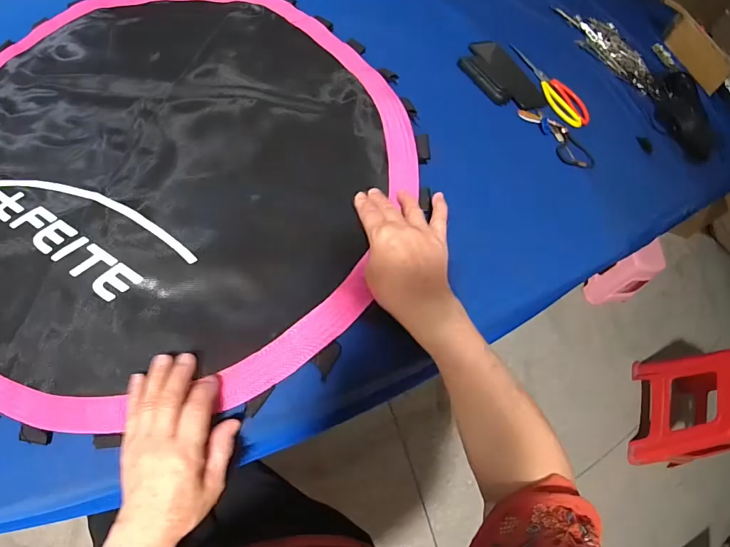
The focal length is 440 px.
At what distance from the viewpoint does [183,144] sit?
492mm

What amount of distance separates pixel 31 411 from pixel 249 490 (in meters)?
0.293

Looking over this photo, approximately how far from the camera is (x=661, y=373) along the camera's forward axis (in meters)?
1.498

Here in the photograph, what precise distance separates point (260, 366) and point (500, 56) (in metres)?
0.738

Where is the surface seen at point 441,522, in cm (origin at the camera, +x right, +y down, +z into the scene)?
(26.1, 70.7, 112.5)

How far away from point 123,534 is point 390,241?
1.210ft

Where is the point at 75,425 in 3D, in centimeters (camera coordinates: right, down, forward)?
(-27.7, 14.8, 33.9)

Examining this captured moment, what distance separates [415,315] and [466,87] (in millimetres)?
461

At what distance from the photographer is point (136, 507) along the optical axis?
0.947 feet

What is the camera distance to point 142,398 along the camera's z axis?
33.5 cm

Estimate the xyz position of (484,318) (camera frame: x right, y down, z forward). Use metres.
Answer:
(0.153, 0.053, 0.539)

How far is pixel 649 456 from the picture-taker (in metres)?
1.382

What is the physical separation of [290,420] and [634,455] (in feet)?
5.364

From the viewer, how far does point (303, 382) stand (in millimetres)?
424

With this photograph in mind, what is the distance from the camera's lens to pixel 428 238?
44.9 cm

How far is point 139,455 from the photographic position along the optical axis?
303 millimetres

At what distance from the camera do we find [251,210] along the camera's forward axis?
478 mm
